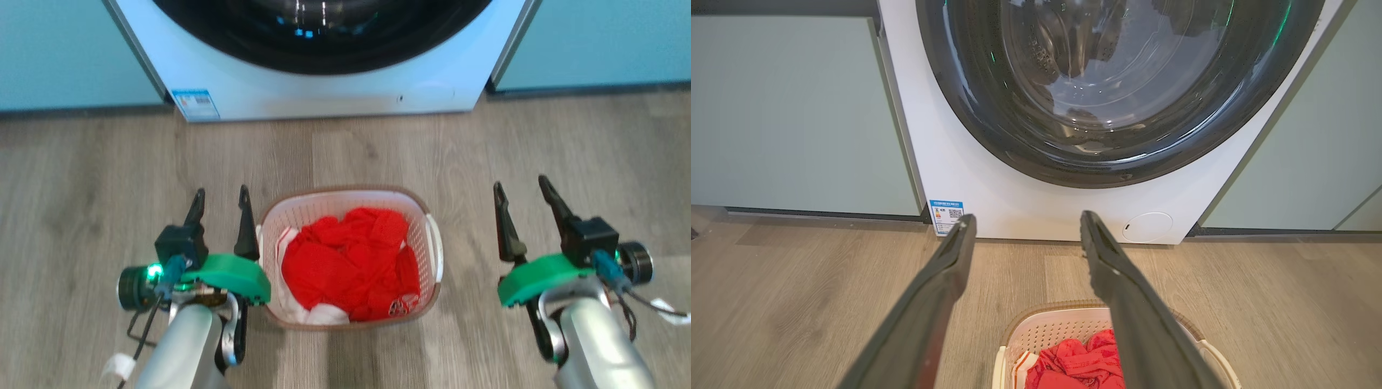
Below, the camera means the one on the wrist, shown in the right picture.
distance from the spot at pixel <979, 81> to the basket at <1047, 329> in centimeters? No need to be exact. Don't use digits. -> thirty-nine centimetres
Do you think the spot at pixel <1318, 173> or the basket at <1047, 329> is closer to the camera? -> the basket at <1047, 329>
Which is closest to the camera between the spot at pixel <838, 292> and the spot at pixel <1107, 361>? -> the spot at pixel <1107, 361>
Depth of the spot at pixel <1208, 56> from the viewer in centimeters? No need to be exact. Don't use digits. -> thirty-six centimetres
Depth estimate for the spot at pixel <933, 99>, please. (Unit: centimeters) No need to be exact. Don't use digits. -> forty centimetres
Find the depth of the spot at pixel <973, 83>. (Unit: centimeters) No need to be exact. Don't use digits. -> thirty-six centimetres
From where this photo was taken, how far away is the spot at pixel <979, 81> in centimeters? No need to be exact. Don't use digits. -> thirty-seven centimetres
